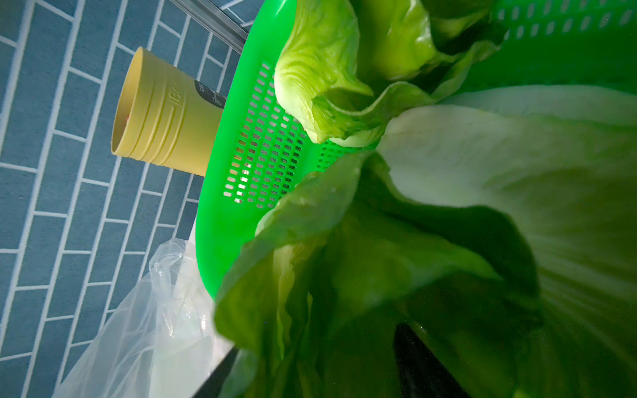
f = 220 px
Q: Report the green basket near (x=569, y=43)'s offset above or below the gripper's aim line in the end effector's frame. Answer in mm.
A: up 111 millimeters
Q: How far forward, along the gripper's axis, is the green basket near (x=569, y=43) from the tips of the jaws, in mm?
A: roughly 104 millimeters
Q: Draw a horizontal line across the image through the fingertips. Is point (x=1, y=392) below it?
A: yes
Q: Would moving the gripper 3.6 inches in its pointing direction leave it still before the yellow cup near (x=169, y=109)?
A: yes
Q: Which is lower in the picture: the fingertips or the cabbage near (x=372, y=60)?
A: the fingertips
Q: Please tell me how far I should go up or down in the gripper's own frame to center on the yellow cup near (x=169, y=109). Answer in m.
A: up 0.068 meters
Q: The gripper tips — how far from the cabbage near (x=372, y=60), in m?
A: roughly 0.117 meters
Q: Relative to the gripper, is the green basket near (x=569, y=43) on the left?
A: no
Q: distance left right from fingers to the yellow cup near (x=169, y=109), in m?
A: left 0.161 meters
